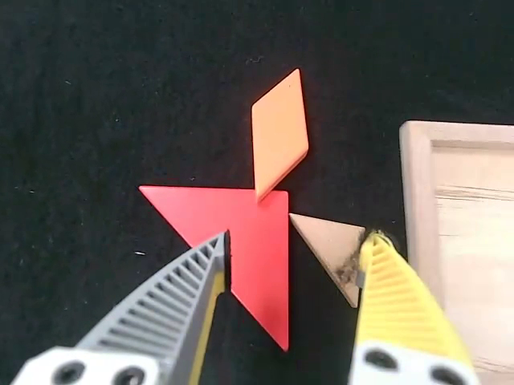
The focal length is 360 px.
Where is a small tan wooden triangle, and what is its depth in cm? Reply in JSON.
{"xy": [330, 241], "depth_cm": 16.6}
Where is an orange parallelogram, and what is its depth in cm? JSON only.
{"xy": [279, 134], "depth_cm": 17.5}
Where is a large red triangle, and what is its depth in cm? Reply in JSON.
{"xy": [242, 233], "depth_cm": 16.6}
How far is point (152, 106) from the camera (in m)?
0.188
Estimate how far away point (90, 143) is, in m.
0.181
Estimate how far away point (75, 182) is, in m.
0.175
